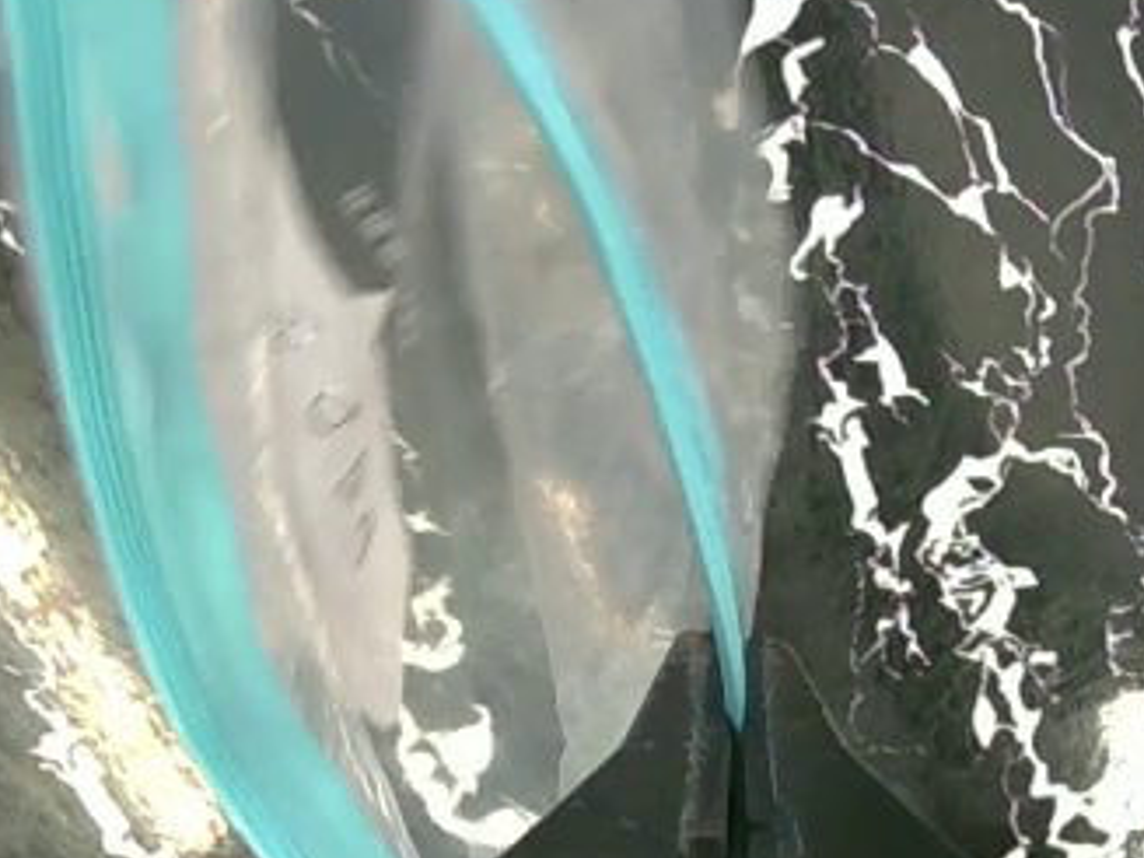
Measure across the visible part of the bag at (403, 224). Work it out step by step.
Actual size ≈ 14.8 cm
Edge pixels: (39, 298), (753, 154)
Size in pixels = √((753 − 39)² + (298 − 154)²) = 728 px
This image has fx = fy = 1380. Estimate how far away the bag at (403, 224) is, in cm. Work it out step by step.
Distance = focal length × actual size / size in pixels = 1380 × 14.8 / 728 = 28.1 cm
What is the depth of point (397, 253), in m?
0.284
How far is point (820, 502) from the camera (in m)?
0.334
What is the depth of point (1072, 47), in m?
0.311
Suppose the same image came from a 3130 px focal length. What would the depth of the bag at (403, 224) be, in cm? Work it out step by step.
Distance = focal length × actual size / size in pixels = 3130 × 14.8 / 728 = 63.6 cm
